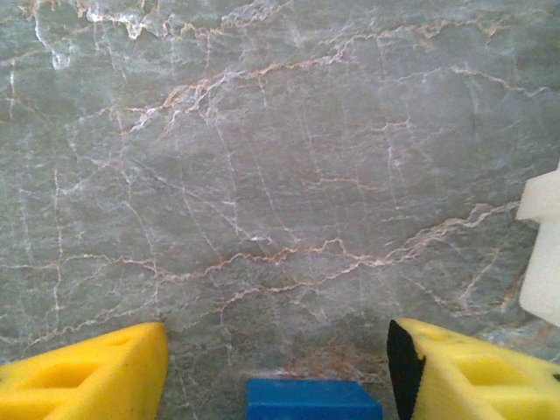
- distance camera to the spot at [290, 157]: 10.8 centimetres
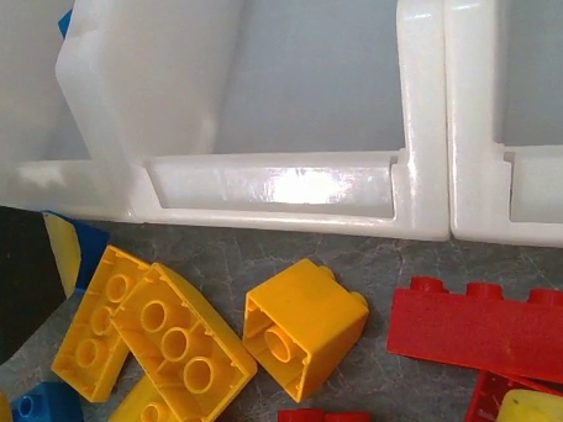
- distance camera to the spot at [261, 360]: 17.7 centimetres
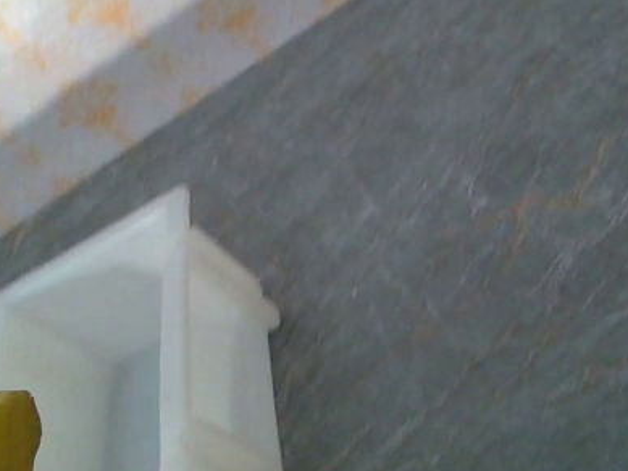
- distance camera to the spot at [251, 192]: 39.8 centimetres
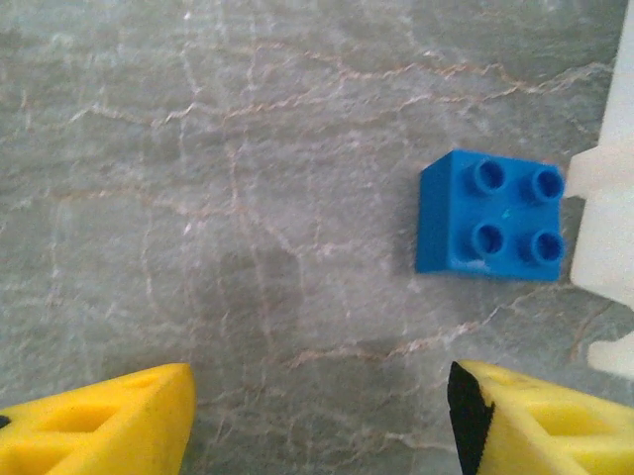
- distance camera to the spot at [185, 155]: 10.7 centimetres
